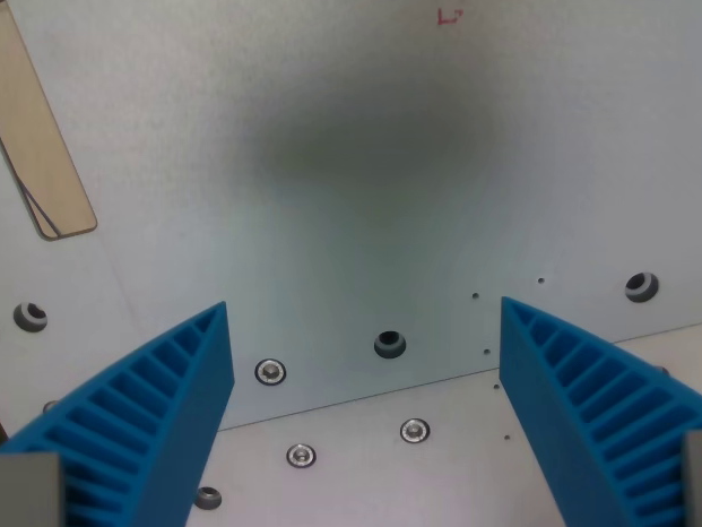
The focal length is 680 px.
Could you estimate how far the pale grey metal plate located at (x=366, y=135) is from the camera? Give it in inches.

12.8 in

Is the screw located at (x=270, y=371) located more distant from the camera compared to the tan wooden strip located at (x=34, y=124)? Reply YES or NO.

YES

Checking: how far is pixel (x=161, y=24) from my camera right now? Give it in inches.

11.9 in

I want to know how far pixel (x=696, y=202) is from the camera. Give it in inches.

13.7 in

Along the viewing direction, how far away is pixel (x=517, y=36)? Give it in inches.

12.1 in

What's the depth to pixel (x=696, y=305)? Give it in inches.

14.7 in

